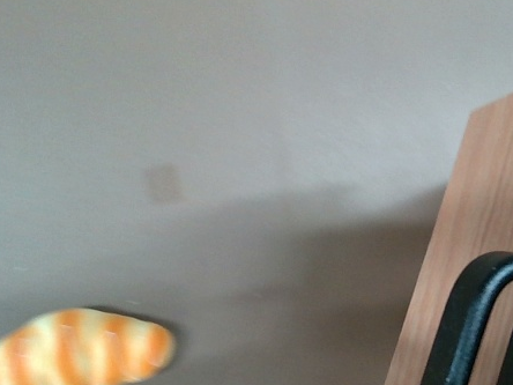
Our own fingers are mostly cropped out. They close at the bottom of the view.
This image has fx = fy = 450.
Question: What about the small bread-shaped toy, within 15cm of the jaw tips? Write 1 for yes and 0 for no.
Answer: 0

